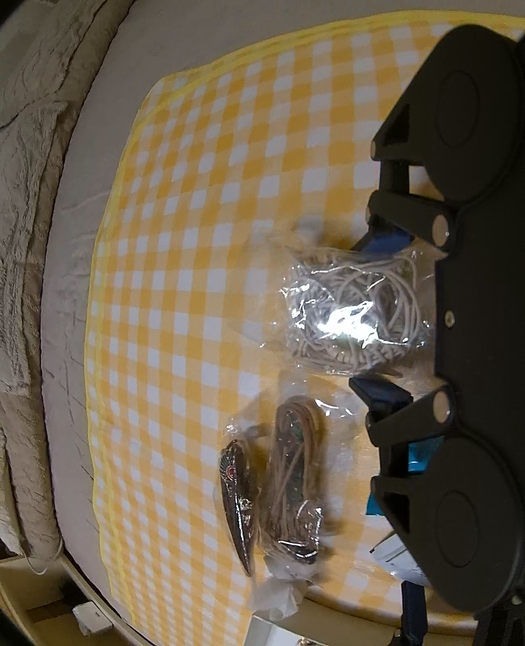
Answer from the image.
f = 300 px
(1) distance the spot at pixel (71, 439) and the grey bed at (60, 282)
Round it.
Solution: 28 centimetres
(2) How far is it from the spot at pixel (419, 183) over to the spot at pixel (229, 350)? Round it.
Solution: 18 centimetres
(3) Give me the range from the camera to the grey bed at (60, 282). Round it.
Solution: 43 centimetres
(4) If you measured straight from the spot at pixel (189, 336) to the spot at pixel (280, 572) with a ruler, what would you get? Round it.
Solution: 21 centimetres
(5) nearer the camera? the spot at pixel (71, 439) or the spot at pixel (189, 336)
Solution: the spot at pixel (189, 336)
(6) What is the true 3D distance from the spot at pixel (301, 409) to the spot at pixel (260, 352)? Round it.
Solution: 5 centimetres
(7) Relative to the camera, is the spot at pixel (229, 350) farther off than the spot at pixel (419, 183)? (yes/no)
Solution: yes
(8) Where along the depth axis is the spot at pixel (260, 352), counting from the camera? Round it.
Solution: 22 centimetres
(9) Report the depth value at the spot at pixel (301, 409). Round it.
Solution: 19 centimetres
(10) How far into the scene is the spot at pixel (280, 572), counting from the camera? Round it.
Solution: 16 centimetres
